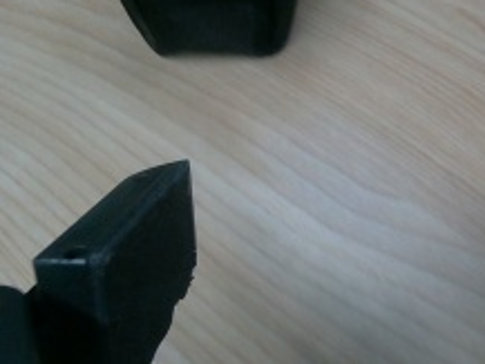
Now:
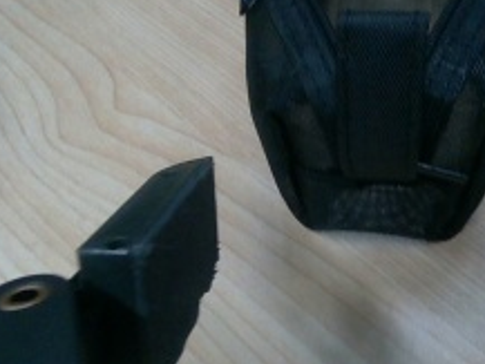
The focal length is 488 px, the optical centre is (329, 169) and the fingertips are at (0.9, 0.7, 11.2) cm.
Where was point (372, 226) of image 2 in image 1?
[207, 45]
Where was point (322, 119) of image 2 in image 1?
out of view
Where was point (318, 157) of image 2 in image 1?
out of view
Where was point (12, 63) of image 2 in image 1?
out of view
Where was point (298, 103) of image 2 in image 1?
out of view
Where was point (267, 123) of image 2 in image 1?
out of view
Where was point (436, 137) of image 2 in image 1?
out of view
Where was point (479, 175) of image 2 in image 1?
out of view
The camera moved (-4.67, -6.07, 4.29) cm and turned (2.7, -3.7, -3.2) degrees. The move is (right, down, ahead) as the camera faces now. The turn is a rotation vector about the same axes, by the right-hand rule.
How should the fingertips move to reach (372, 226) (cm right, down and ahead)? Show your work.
Match in image 1: (207, 45)
Lens distortion: small
Corrected for the turn = (207, 45) rotated by (-2.7, 3.7, 3.2) degrees = (247, 65)
Disparity in y = 65 − 226 = -161 px
Pixels from centre = 65 − 169 = -104 px
Depth = (focal length × move down − pixels from centre × move ahead) ÷ disparity = (488 × (-6.07) − (-104) × 4.29) ÷ (-161) = (-2962.16 − (-446.16)) ÷ (-161) = -2516 ÷ (-161) = 15.6 cm
Right of the camera = (x − centre x) × depth ÷ focal length = (372 − 329) × 15.6 ÷ 488 = 1.4 cm
Down from the camera = (y − centre y) × depth ÷ focal length = (226 − 169) × 15.6 ÷ 488 = 1.8 cm
From the fingertips = (right, down, depth) − fingertips = (1.4, 1.8, 15.6) − (0.9, 0.7, 11.2) = (0.5, 1.1, 4.4) cm
Between the fingers? no
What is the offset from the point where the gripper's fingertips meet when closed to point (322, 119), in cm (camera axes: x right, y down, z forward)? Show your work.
Match in image 1: out of view, so can't triangulate
Estimated depth ≈ 11.9 cm
Right of the camera = (x − centre x) × depth ÷ focal length = (322 − 329) × 11.9 ÷ 488 = -0.2 cm
Down from the camera = (y − centre y) × depth ÷ focal length = (119 − 169) × 11.9 ÷ 488 = -1.2 cm
From the fingertips = (right, down, depth) − fingertips = (-0.2, -1.2, 11.9) − (0.9, 0.7, 11.2) = (-1.1, -1.9, 0.7) cm
Between the fingers? maybe
